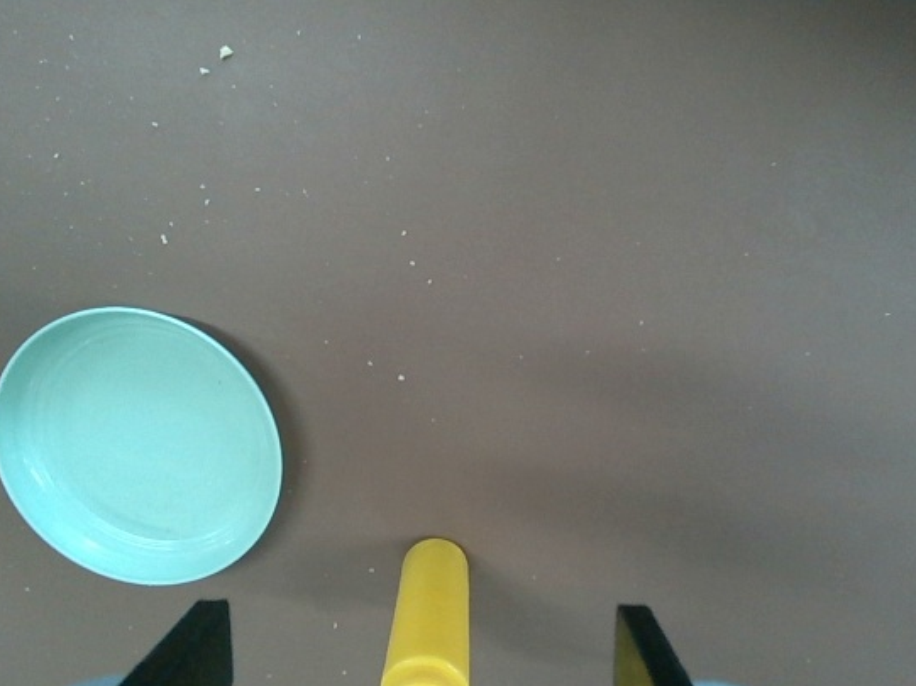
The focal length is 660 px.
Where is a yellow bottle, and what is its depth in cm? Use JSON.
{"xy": [425, 674], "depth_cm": 34.1}
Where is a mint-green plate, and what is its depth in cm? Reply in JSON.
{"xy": [136, 444], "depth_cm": 45.9}
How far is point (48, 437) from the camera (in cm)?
45.6
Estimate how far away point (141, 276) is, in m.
0.43
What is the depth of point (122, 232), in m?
0.43
